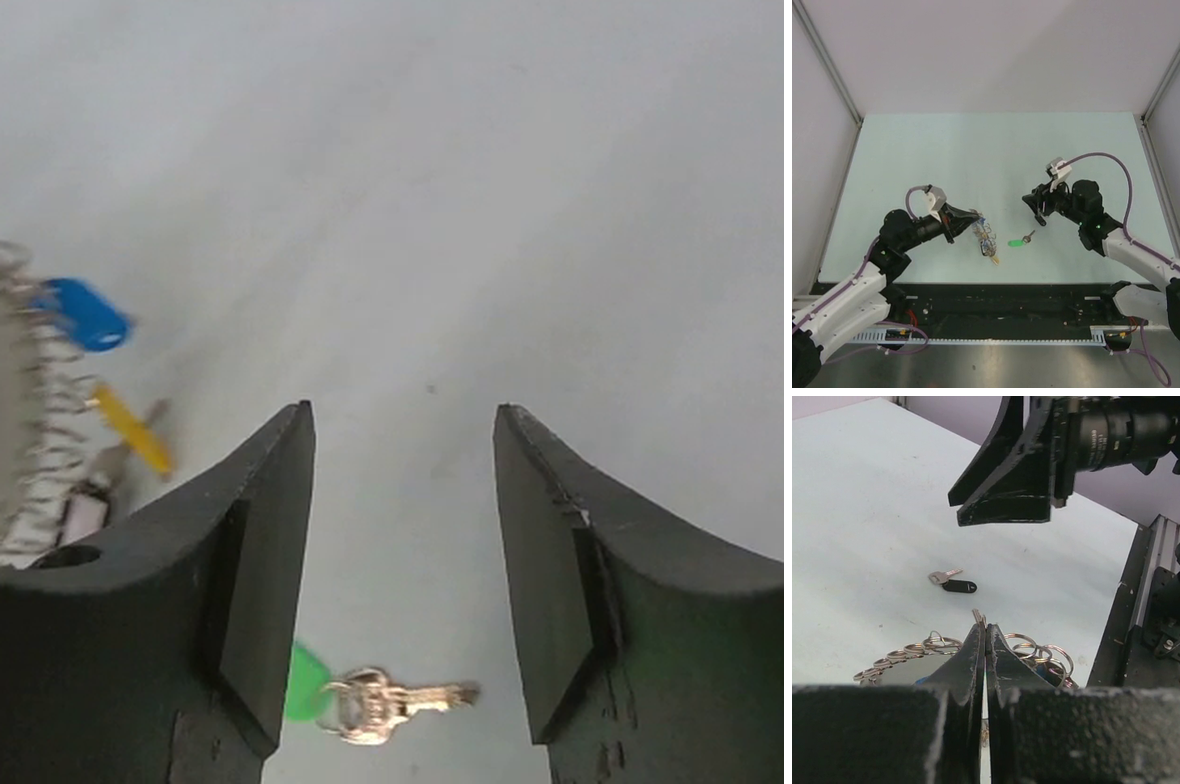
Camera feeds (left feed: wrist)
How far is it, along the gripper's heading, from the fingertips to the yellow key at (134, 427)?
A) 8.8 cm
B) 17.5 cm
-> A
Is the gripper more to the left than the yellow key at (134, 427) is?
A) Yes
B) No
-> B
